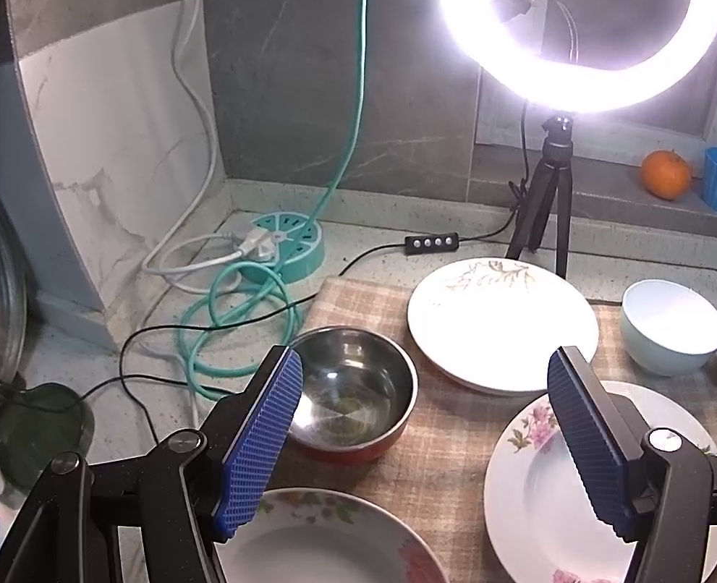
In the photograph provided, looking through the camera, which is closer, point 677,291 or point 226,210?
point 677,291

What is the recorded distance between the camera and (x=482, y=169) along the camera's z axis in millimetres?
554

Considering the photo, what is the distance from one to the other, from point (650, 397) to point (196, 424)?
0.401 metres

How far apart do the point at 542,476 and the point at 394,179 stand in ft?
1.335

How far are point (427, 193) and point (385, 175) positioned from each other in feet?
0.201

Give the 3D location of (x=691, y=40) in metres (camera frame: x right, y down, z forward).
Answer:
(0.284, -0.213, 0.260)

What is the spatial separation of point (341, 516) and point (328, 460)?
0.042m

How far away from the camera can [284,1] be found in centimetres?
43.8

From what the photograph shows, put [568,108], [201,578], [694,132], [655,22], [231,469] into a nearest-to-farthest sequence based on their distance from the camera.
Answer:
1. [201,578]
2. [231,469]
3. [568,108]
4. [655,22]
5. [694,132]

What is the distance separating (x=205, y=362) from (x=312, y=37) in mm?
383

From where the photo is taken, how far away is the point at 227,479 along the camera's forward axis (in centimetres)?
7.7

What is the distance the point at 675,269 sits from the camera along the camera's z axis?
1.675 ft

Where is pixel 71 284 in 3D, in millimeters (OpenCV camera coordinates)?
(-323, 3, 425)

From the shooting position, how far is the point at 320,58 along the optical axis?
0.480 m

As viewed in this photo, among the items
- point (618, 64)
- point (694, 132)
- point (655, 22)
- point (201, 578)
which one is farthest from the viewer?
point (694, 132)

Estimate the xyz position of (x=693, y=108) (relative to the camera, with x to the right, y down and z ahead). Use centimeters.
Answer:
(50.1, -26.8, 49.1)

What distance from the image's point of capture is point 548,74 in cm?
33.8

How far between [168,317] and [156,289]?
39 mm

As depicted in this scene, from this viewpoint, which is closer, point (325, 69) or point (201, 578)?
point (201, 578)

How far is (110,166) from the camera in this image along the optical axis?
40.5cm

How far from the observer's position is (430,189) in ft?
1.852

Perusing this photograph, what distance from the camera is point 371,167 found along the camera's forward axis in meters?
0.567

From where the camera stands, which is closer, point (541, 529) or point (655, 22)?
point (541, 529)
